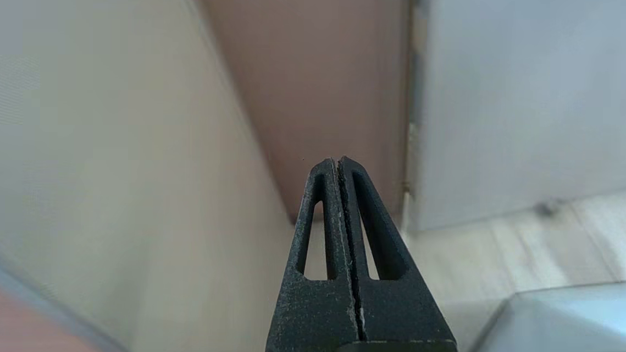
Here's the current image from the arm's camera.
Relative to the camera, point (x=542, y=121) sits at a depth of 63.2 cm.
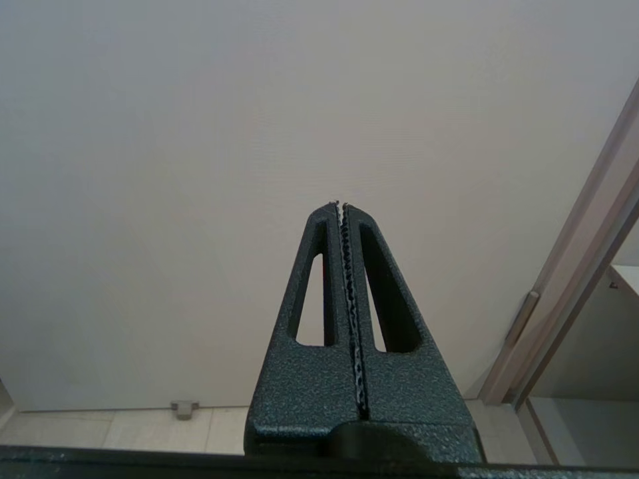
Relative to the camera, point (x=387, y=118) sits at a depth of 52.4 cm.
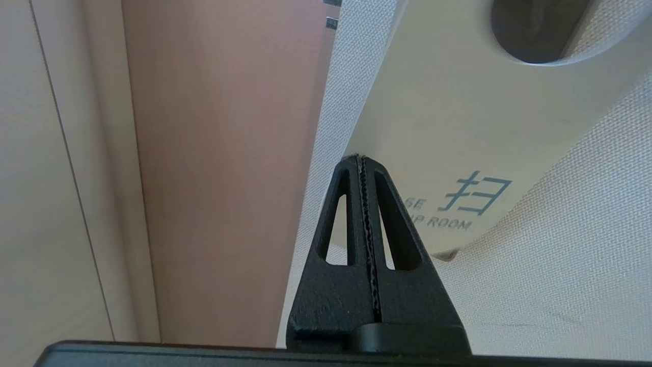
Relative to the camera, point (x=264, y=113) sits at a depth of 34.3 cm.
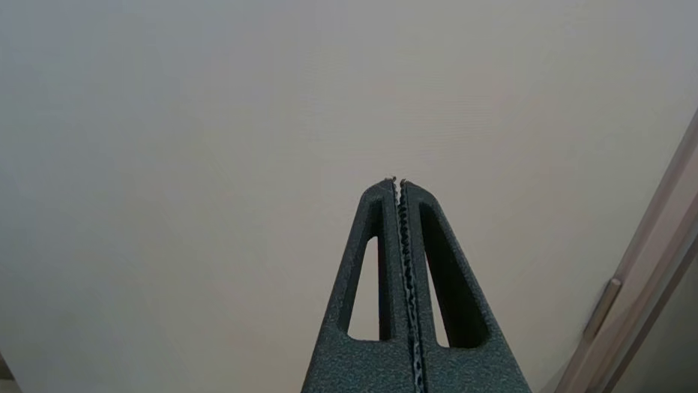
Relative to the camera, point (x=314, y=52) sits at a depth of 50.4 cm.
